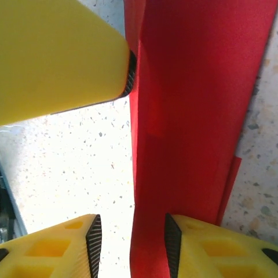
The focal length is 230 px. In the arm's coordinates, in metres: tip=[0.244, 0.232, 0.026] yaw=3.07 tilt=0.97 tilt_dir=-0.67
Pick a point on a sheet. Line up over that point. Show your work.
Sheet: pixel (192, 116)
Going straight down, the gripper lands at: (159, 217)
Error right in the picture ≈ 0.019 m
Error up in the picture ≈ 0.044 m
Picture right, in the arm's axes = (cos(yaw), sin(yaw)) = (cos(3.07), sin(3.07)) = (-0.997, 0.072)
Picture up, in the arm's axes = (-sin(yaw), cos(yaw)) = (-0.072, -0.997)
Move = error right × picture right + error up × picture up = 0.019 × (-0.997, 0.072) + 0.044 × (-0.072, -0.997) = (-0.022, -0.042) m
Goal = tip + move = (0.244, 0.232) + (-0.022, -0.042) = (0.222, 0.190) m
Length of the move = √((-0.022)² + (-0.042)²) = 0.047 m
Lined up already (within 0.02 m)? 0.047 ≥ 0.02, so no
